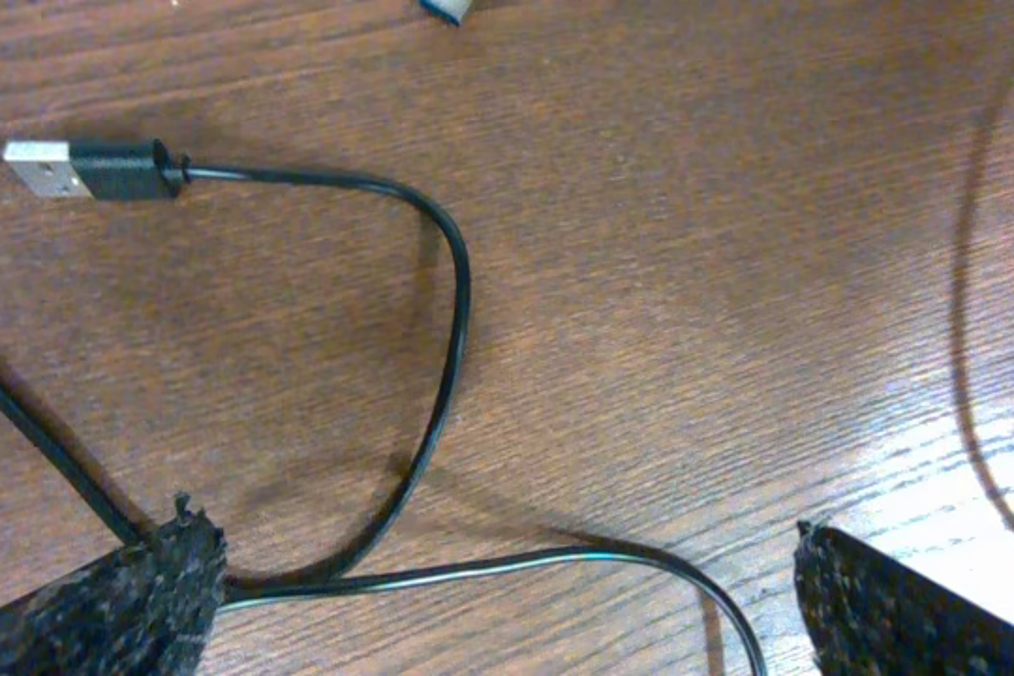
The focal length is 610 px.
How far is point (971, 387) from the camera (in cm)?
16.7
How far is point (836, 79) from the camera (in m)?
0.163
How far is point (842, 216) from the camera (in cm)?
16.2
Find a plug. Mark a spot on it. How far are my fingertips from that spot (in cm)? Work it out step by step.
Where the fingertips would meet: pixel (517, 555), depth ≈ 9.5 cm
Plug: pixel (98, 169), depth ≈ 12.4 cm
Ahead = object depth - fingertip depth = 12.4 - 9.5 = 2.9 cm
Right of the fingertips ≈ -8.7 cm
Down from the fingertips ≈ -6.9 cm
Straight-line distance = √(ahead² + right² + down²) = √(2.9² + (-8.7)² + (-6.9)²) = 11.5 cm
